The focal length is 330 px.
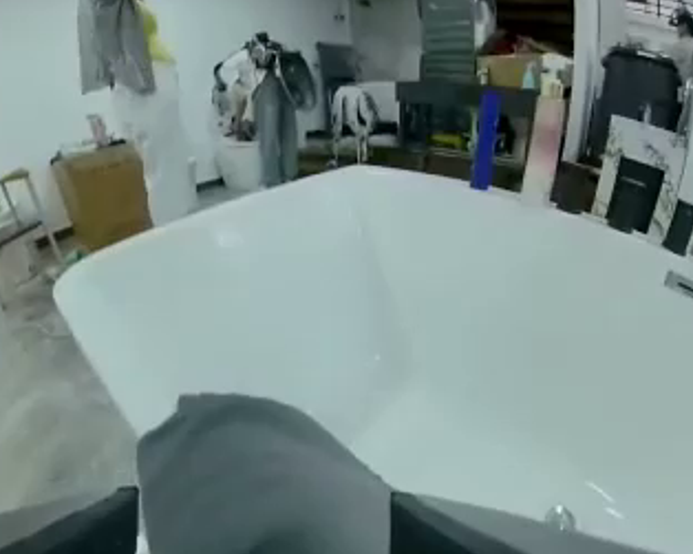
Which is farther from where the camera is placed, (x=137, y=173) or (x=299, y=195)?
(x=137, y=173)

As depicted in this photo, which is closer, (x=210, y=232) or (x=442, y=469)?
(x=210, y=232)

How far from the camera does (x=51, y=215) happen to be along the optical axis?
2.10 metres

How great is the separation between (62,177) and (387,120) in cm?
268.9

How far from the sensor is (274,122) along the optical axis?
254.1cm

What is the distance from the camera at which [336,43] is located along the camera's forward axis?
13.135ft

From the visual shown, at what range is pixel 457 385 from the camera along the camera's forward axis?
0.78 m

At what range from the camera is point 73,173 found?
1584mm

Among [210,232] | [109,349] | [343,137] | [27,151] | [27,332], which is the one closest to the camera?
[109,349]

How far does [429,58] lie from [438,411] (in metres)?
3.24

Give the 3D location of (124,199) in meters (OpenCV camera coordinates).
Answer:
(-1.414, -0.565, 1.874)

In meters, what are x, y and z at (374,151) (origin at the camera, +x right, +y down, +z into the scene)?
(0.272, -1.135, 3.061)

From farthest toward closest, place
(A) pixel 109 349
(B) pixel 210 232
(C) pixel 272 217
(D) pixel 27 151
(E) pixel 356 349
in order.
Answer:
(D) pixel 27 151 → (E) pixel 356 349 → (C) pixel 272 217 → (B) pixel 210 232 → (A) pixel 109 349

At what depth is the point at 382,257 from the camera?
0.80 m

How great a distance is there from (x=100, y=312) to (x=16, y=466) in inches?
32.69

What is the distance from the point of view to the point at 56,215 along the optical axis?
83.69 inches

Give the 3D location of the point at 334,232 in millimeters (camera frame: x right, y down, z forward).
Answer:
(-25, -96, 737)

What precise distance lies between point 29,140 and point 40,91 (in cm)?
39.6

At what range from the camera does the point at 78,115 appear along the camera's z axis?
6.766 feet

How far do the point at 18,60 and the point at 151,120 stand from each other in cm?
187.2

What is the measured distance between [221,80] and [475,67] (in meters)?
2.27

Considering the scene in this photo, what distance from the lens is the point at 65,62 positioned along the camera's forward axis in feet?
6.05
